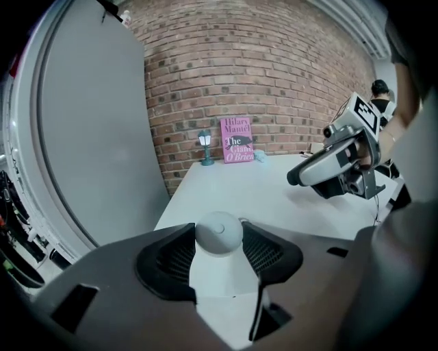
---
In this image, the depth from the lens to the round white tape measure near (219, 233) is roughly 89 mm.
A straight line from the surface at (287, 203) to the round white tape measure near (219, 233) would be 242 mm long.
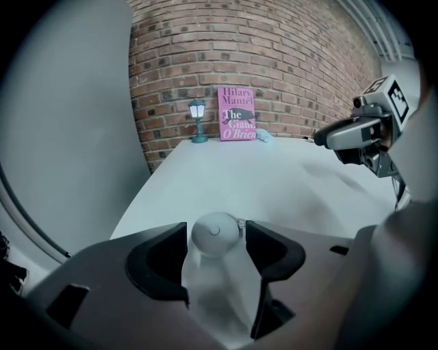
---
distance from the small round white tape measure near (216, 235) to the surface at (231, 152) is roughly 274 mm
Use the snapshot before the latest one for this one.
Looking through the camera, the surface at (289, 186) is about 307 mm away.
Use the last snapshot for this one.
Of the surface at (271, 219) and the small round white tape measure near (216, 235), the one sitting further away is the surface at (271, 219).
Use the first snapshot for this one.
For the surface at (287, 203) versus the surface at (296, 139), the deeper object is the surface at (296, 139).
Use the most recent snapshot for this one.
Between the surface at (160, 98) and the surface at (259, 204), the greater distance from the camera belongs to the surface at (160, 98).
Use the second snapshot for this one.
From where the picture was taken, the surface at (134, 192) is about 362 mm away.
